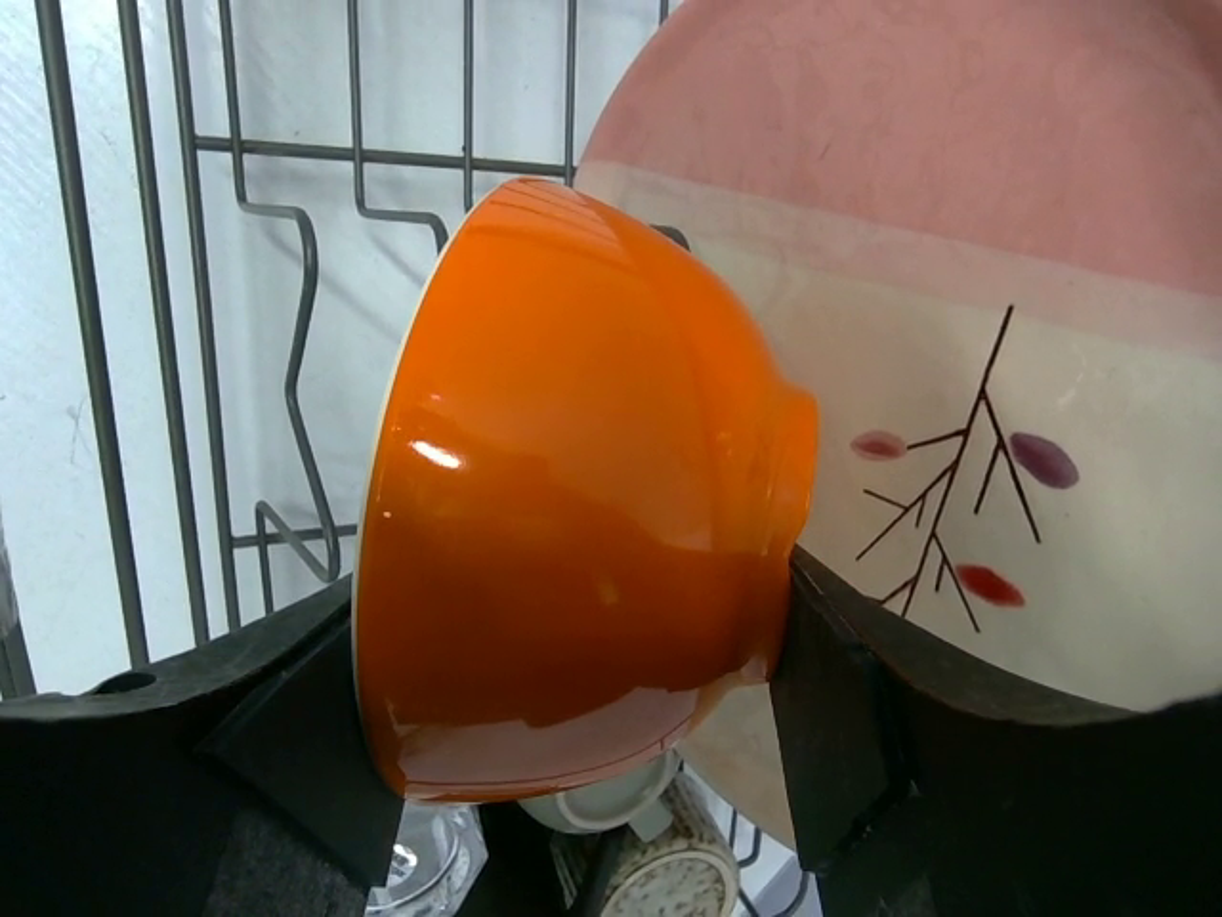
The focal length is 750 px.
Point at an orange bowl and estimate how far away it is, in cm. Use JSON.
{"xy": [592, 476], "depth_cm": 9.7}
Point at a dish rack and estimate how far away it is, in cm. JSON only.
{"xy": [172, 46], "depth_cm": 19.5}
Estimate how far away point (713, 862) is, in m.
0.28
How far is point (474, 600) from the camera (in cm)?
9.4
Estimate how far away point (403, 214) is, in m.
0.23
